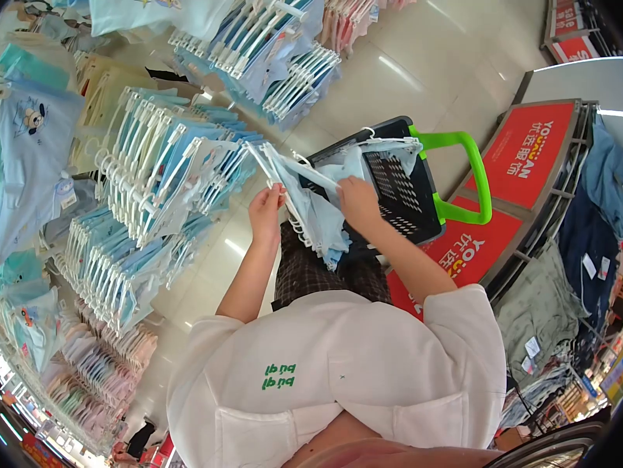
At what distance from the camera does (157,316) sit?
1.737 metres

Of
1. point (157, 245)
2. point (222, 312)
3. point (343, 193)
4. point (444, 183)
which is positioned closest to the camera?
point (222, 312)

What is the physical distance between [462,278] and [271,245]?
0.769 meters

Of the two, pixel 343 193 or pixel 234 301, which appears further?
pixel 343 193

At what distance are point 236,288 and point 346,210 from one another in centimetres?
25.0

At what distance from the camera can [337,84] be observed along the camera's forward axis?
3.788 ft

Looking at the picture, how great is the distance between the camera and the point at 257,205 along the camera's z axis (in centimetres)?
44.6

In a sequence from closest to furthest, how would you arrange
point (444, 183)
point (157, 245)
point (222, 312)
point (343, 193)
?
1. point (222, 312)
2. point (343, 193)
3. point (157, 245)
4. point (444, 183)

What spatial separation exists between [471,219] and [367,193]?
0.996 ft

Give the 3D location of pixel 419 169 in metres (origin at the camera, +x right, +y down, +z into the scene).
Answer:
(0.338, -0.197, 0.671)

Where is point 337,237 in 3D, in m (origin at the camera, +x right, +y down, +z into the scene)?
(0.092, 0.013, 0.852)

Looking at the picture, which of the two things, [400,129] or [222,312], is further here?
[400,129]

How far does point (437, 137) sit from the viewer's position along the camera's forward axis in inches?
20.11

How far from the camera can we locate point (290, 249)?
97.2 cm

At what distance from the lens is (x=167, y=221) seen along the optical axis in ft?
1.587

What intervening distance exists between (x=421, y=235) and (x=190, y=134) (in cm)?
74.4

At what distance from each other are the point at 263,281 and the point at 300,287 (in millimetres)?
223

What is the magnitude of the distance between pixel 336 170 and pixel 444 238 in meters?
0.751

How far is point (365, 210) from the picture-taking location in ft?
1.453

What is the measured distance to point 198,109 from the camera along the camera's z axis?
0.620m

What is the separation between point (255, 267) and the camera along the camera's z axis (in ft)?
1.361

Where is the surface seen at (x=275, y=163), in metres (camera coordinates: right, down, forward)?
(-0.085, -0.167, 0.549)
